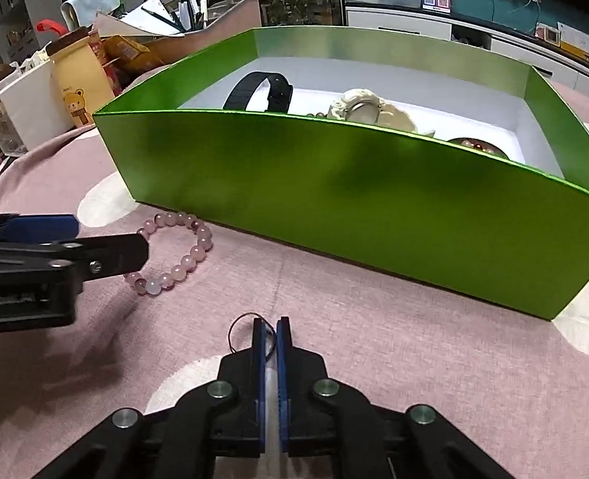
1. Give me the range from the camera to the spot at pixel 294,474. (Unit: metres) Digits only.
0.089
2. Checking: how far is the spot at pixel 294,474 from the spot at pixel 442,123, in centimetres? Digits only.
27.1
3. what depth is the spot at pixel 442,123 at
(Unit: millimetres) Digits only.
238
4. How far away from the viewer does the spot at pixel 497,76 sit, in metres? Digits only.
0.201
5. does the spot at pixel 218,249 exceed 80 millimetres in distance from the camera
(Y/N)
Y
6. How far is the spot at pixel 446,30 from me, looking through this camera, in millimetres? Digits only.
1267
